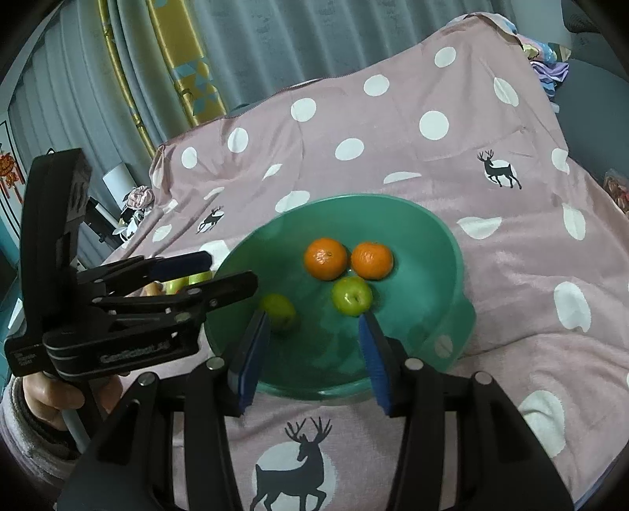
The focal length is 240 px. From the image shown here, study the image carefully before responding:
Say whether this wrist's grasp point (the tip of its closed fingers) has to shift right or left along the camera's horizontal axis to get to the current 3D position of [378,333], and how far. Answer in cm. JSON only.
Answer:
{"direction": "right", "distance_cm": 2.6}

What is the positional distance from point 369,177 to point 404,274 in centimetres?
25.0

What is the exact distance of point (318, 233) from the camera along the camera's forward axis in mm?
273

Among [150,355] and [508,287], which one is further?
[508,287]

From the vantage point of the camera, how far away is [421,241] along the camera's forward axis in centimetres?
20.5

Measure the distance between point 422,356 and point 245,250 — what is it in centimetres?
19.6

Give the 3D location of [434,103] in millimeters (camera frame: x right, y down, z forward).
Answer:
(259, -334, 401)

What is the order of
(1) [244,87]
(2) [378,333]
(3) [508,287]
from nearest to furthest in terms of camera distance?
1. (2) [378,333]
2. (3) [508,287]
3. (1) [244,87]

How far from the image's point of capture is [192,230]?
1.615ft

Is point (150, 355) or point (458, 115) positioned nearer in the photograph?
point (150, 355)

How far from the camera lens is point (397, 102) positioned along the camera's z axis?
45.1 cm

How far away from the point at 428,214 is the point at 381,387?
152 mm

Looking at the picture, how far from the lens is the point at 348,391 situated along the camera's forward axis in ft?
0.334

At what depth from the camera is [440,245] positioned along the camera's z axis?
0.565 feet

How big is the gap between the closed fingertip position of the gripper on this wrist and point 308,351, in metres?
0.095

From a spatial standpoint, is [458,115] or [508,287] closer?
[508,287]

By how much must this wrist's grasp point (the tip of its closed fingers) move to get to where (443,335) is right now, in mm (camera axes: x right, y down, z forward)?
(65, 5, -21)

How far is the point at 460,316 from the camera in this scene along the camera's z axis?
0.114 m

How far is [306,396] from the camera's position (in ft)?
0.347

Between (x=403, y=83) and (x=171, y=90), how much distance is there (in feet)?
3.601

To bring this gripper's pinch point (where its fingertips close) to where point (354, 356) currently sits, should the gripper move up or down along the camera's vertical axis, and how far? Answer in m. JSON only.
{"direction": "down", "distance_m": 0.049}

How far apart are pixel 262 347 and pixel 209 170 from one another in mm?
700

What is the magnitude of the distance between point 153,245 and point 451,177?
0.676 m

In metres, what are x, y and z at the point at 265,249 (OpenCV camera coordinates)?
(-0.055, -0.008, 0.259)

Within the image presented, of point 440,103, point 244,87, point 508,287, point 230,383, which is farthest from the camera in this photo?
point 244,87

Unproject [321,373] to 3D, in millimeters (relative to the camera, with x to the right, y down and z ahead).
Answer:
(5, 99, 188)

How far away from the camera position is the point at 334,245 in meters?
0.256
